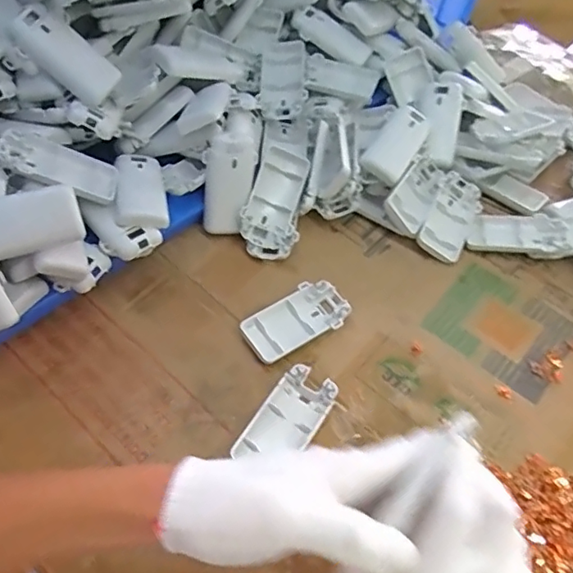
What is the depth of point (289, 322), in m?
0.478
